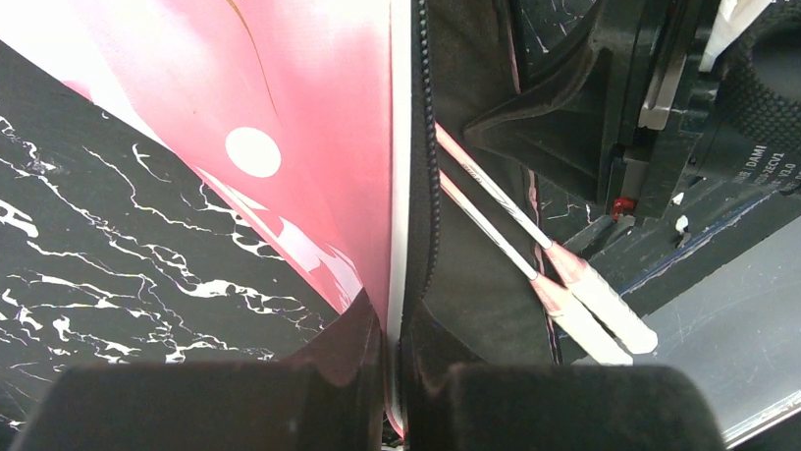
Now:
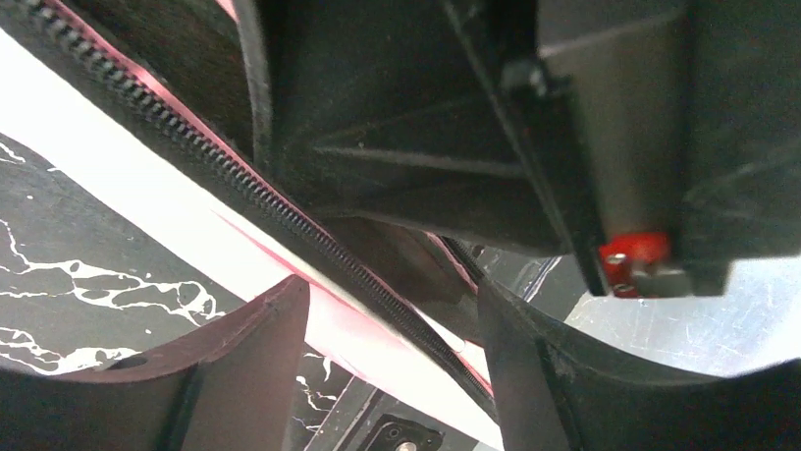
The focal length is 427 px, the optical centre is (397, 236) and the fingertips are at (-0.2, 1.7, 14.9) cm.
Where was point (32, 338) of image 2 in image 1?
[185, 262]
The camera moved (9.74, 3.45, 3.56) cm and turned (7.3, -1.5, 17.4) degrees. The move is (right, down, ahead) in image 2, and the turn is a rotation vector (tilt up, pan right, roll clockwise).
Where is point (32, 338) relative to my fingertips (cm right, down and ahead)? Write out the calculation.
Match in image 1: (185, 262)
Lens distortion: small
With the camera's turn undone = (185, 262) rotated by (-7.3, 1.5, -17.4) degrees = (219, 378)
Parallax in x = 219 − 32 = 187 px
Pixels from centre = 219 − 397 = -178 px
Depth = (focal length × move right − pixels from centre × move ahead) ÷ parallax = (427 × 9.74 − (-178) × 3.56) ÷ 187 = (4158.98 − (-633.68)) ÷ 187 = 4792.66 ÷ 187 = 25.6 cm
Right of the camera ≈ -22.2 cm
Down from the camera ≈ 6.2 cm
From the fingertips = (right, down, depth) − fingertips = (-22.2, 6.2, 25.6) − (-0.2, 1.7, 14.9) = (-22.0, 4.5, 10.7) cm
Would the fingertips close on that exact spot? no
